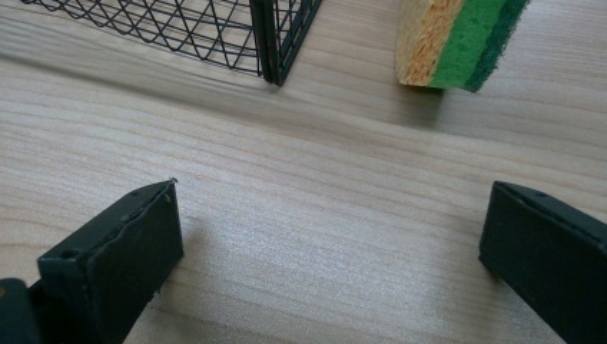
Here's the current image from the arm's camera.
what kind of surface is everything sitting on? it's a pale surface with a wood grain look.
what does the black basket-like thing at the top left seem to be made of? it seems to be made of metal wire mesh.
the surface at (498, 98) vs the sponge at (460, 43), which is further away The surface at (498, 98).
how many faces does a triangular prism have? a triangular prism has five faces.
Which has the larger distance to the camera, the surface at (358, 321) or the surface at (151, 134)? The surface at (151, 134).
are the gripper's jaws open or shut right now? they're open, with nothing between them.
